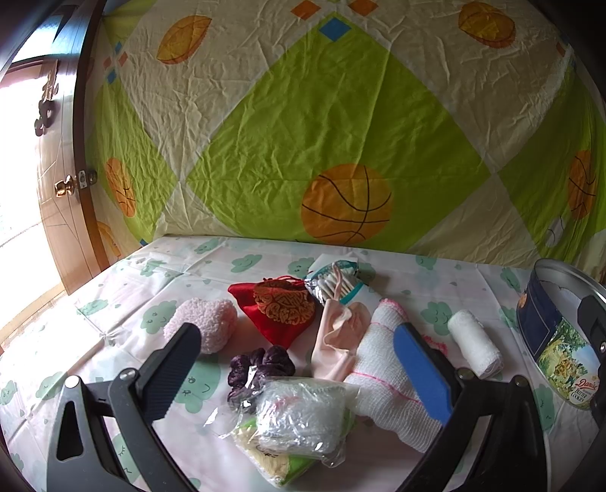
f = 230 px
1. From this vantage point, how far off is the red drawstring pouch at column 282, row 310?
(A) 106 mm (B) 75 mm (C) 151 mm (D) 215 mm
(D) 215 mm
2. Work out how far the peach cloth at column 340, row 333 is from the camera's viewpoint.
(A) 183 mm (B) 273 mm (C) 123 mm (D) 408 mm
(A) 183 mm
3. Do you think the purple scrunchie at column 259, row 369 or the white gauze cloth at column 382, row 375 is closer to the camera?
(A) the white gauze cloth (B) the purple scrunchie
(A) the white gauze cloth
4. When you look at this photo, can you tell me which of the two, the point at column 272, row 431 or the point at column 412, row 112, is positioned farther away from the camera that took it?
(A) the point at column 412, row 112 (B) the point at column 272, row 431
(A) the point at column 412, row 112
